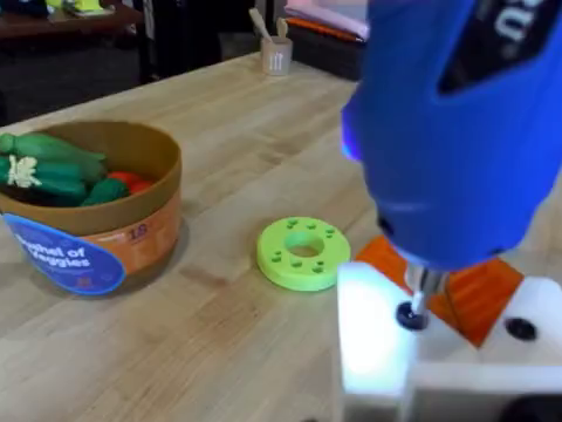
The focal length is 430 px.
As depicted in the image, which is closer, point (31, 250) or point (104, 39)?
point (31, 250)

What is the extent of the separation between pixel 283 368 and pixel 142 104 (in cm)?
50.0

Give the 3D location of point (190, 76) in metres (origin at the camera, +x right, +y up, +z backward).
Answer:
(-0.161, 0.241, -0.785)

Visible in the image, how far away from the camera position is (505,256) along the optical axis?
442mm

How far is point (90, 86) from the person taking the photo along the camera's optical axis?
2.841 metres

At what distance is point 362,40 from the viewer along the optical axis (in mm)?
834

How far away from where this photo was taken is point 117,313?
352mm

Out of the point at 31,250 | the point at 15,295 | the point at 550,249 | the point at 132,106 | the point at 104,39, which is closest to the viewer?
the point at 31,250

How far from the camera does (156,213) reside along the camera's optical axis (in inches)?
13.26

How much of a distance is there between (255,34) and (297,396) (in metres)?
2.464

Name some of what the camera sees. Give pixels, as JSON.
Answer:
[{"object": "screw", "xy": [412, 315]}]

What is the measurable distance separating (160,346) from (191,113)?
0.422 metres

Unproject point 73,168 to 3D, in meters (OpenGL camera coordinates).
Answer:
(-0.158, 0.032, -0.340)

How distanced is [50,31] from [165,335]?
52.82 inches

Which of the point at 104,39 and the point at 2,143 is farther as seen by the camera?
the point at 104,39

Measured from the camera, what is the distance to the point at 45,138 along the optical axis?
14.41 inches

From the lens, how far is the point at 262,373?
1.026ft

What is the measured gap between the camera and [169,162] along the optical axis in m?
0.393
